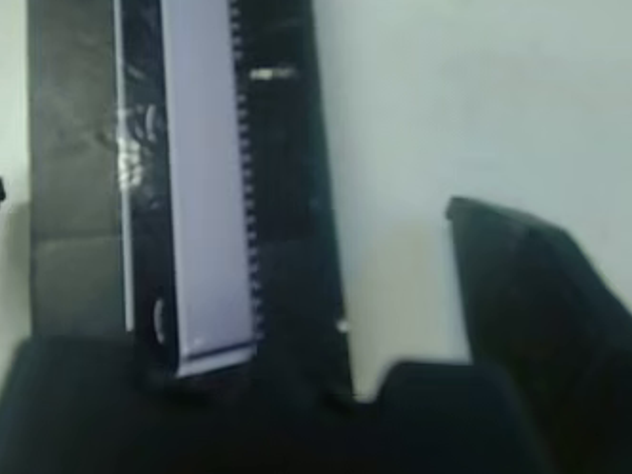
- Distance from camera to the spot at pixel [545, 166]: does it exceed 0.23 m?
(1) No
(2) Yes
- 1
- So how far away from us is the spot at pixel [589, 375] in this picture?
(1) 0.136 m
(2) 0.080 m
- 2
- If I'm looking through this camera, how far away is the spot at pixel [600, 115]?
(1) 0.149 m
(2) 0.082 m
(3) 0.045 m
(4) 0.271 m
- 1
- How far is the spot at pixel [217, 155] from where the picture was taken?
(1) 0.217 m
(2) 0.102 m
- 2
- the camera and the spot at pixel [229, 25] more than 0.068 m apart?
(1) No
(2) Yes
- 2
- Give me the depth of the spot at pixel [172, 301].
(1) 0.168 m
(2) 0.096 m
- 2
